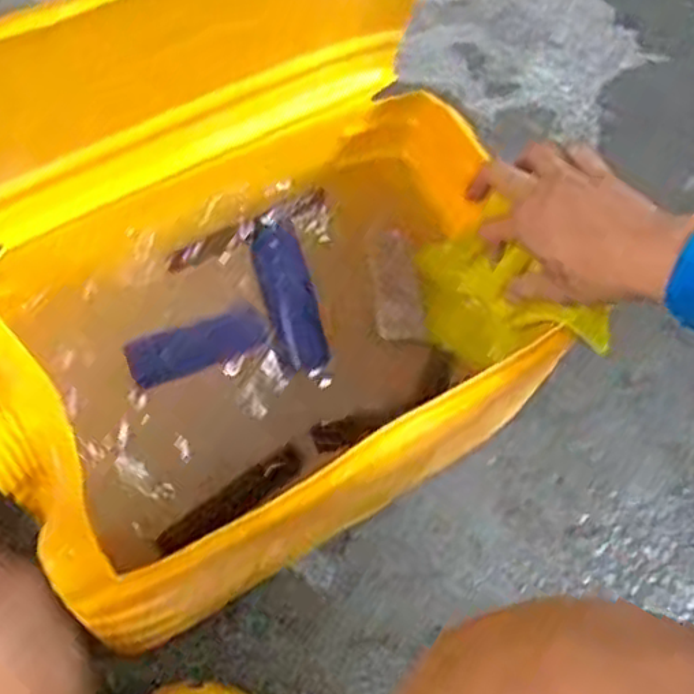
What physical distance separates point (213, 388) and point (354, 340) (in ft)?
0.385

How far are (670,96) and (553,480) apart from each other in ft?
1.583

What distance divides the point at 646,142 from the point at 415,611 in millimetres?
570

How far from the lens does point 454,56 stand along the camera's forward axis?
38.10 inches

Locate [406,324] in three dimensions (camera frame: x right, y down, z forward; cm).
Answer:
(4.7, -1.8, 68.5)

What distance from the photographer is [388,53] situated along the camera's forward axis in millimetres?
631

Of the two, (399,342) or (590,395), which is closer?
(399,342)

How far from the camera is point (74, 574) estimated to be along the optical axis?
473mm

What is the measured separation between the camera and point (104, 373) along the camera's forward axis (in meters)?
0.593

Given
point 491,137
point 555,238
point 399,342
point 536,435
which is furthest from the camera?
point 491,137

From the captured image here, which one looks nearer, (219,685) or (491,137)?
(219,685)

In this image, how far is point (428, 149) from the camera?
68.9 cm

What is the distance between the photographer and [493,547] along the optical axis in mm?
738

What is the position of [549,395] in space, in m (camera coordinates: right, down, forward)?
(0.187, 0.044, 0.813)

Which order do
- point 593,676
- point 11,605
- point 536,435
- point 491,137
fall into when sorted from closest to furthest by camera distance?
point 593,676 < point 11,605 < point 536,435 < point 491,137

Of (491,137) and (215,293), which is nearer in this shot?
(215,293)

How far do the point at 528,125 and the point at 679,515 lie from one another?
43.3cm

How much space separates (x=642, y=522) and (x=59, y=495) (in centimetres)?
51.4

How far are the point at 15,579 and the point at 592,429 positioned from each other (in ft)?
1.928

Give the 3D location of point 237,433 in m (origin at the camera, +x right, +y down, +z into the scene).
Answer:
(-0.079, 0.062, 0.623)

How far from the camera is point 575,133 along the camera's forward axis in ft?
3.091

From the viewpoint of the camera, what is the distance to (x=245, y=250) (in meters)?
0.652

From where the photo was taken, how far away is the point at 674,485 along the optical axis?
79.2cm
